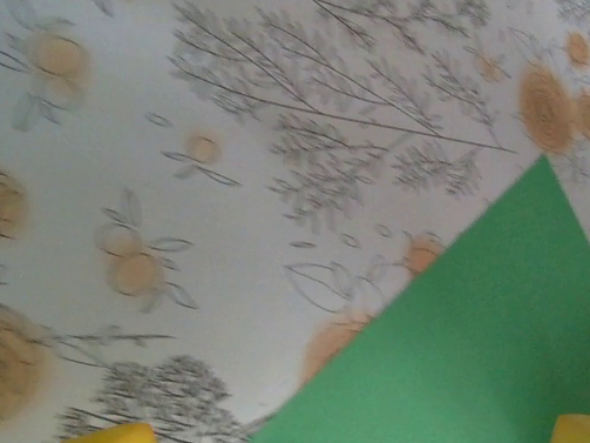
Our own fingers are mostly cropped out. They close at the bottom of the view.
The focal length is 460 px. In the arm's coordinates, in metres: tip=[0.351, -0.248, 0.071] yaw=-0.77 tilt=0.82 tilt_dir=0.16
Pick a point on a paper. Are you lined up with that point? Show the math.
Paper: pixel (482, 393)
Where the gripper would land, going straight down: (257, 414)
Error right in the picture ≈ 0.098 m
Error up in the picture ≈ 0.001 m
Picture right, in the arm's axes = (cos(yaw), sin(yaw)) = (cos(-0.77), sin(-0.77)) = (0.718, -0.696)
Picture up, in the arm's axes = (-sin(yaw), cos(yaw)) = (0.696, 0.718)
Move = error right × picture right + error up × picture up = 0.098 × (0.718, -0.696) + 0.001 × (0.696, 0.718) = (0.071, -0.067) m
Target = tip + move = (0.351, -0.248) + (0.071, -0.067) = (0.422, -0.315) m
Length of the move = √(0.071² + (-0.067)²) = 0.098 m
Lined up (within 0.02 m)? 0.098 ≥ 0.02, so no
